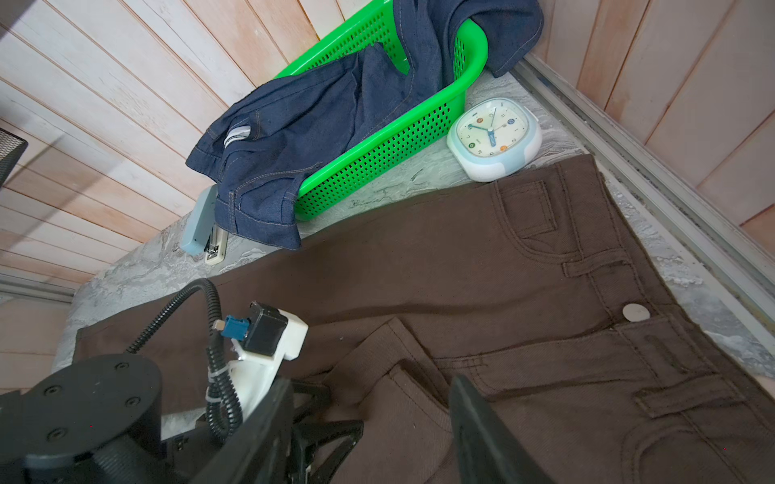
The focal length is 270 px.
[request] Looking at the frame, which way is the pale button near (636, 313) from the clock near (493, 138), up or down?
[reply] down
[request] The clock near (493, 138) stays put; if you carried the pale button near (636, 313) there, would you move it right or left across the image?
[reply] left
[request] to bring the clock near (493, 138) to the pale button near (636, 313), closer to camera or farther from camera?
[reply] closer
